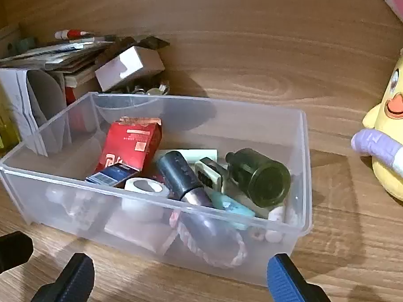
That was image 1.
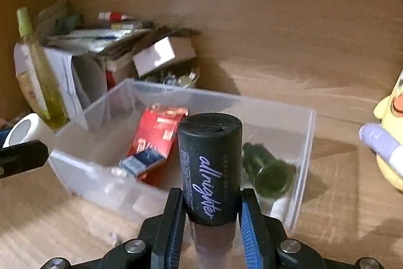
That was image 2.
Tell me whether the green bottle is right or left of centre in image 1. right
